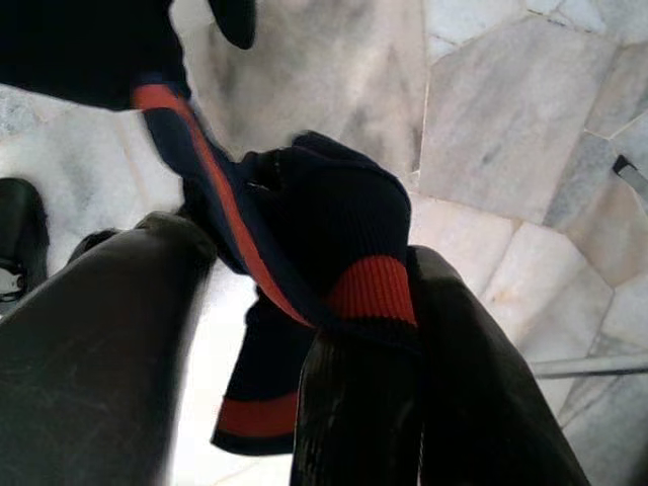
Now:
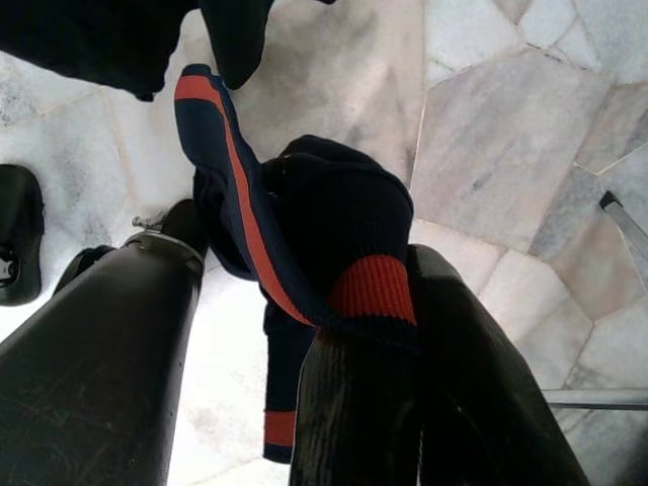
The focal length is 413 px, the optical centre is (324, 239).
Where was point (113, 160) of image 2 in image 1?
[120, 161]
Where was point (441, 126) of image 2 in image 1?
[447, 101]
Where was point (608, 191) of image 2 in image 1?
[620, 155]
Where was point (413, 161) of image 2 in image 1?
[420, 139]
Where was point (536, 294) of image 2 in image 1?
[553, 265]
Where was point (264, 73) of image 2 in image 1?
[264, 60]
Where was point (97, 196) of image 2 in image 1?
[107, 199]
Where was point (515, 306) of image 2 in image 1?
[533, 278]
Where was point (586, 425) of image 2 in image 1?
[613, 394]
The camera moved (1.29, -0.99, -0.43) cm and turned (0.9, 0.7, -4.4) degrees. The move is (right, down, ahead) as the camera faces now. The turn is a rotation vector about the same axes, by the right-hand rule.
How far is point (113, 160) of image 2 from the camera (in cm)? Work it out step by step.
In image 1: (120, 161)
Lens distortion: small
Without the rotation = (120, 161) rotated by (-0.9, -0.7, 4.4) degrees = (121, 152)
Disparity in x = 121 - 113 = 8 px, too small to triangulate
Depth by eye ≈ 57.9 cm
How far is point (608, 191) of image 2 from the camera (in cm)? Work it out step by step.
In image 1: (620, 155)
Lens distortion: small
Without the rotation = (620, 155) rotated by (-0.9, -0.7, 4.4) degrees = (617, 185)
Disparity in x = 617 - 608 = 9 px, too small to triangulate
Depth by eye ≈ 72.6 cm
